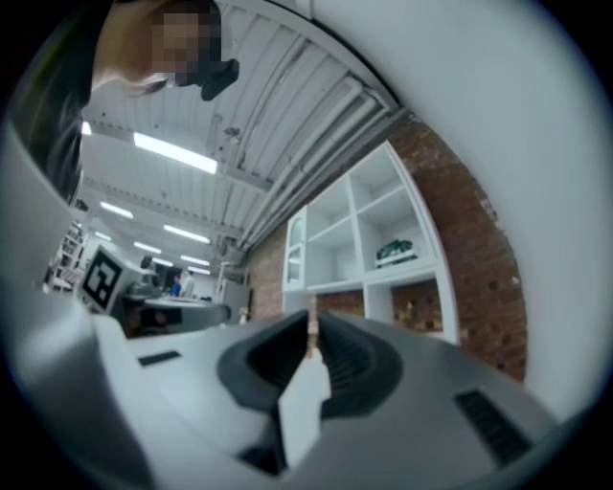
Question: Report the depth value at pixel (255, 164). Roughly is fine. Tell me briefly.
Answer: Roughly 1.9 metres from the viewpoint.

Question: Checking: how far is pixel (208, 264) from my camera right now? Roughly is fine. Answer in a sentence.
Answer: That's 5.5 metres.

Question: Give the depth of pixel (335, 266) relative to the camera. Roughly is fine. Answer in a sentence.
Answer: I'd estimate 1.0 metres.

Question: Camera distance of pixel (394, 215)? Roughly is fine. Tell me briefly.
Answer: Approximately 0.7 metres.

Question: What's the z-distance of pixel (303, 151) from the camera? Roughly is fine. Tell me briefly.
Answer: 1.3 metres, roughly.

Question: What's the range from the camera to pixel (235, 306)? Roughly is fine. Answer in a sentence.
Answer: That's 2.5 metres.

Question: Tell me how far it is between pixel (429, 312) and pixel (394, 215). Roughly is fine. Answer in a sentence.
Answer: I get 0.5 metres.

